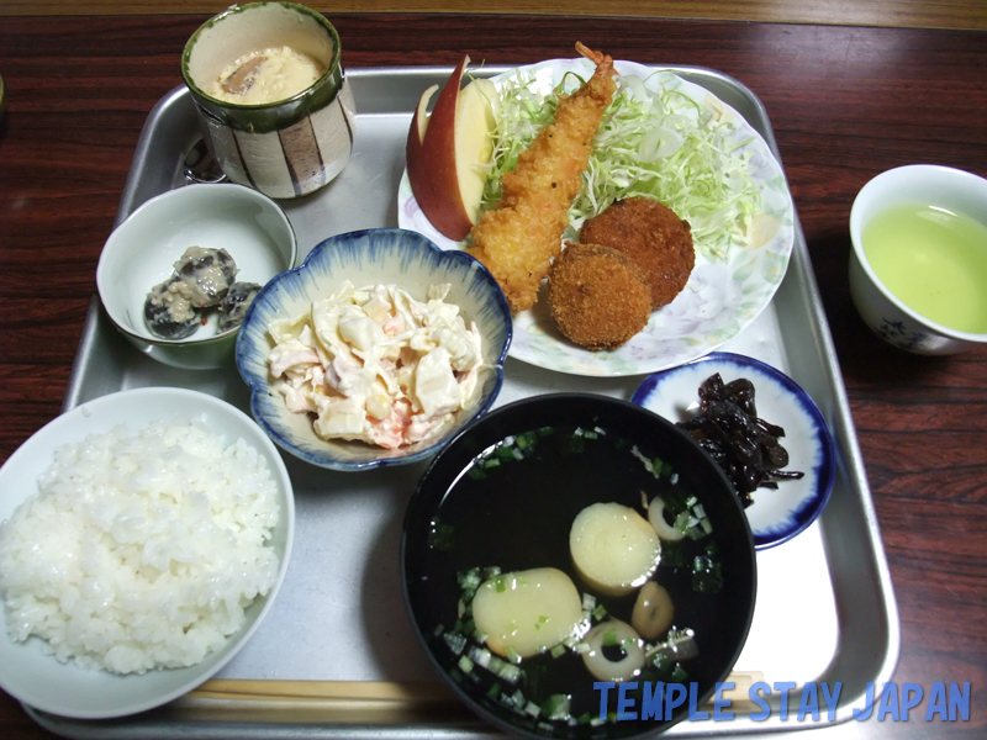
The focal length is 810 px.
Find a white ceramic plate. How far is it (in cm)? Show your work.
Position in the image: (708, 281)
Endpoints: (516, 318), (790, 222)
Apparent size = √((790 - 516)² + (318 - 222)²) = 290 px
Physical size ≈ 13.1 cm
Depth = focal length · physical size / apparent size = 810 · 13.1 / 290 = 36.6 cm
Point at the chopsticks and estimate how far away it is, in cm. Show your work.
Position in the image: (353, 701)
Endpoints: (170, 711), (763, 676)
Apparent size = √((763 - 170)² + (711 - 676)²) = 594 px
Physical size ≈ 21.3 cm
Depth = focal length · physical size / apparent size = 810 · 21.3 / 594 = 29.0 cm
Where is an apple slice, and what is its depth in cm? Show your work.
Position in the image: (450, 153)
Endpoints: (443, 232), (465, 57)
Apparent size = √((465 - 443)² + (232 - 57)²) = 176 px
Physical size ≈ 8.2 cm
Depth = focal length · physical size / apparent size = 810 · 8.2 / 176 = 37.7 cm
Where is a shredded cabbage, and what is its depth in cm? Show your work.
Position in the image: (642, 156)
Endpoints: (499, 109), (758, 193)
Apparent size = √((758 - 499)² + (193 - 109)²) = 272 px
Physical size ≈ 13.4 cm
Depth = focal length · physical size / apparent size = 810 · 13.4 / 272 = 39.9 cm
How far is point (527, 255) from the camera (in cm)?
35.7
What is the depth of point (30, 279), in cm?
39.4
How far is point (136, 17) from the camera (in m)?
0.493
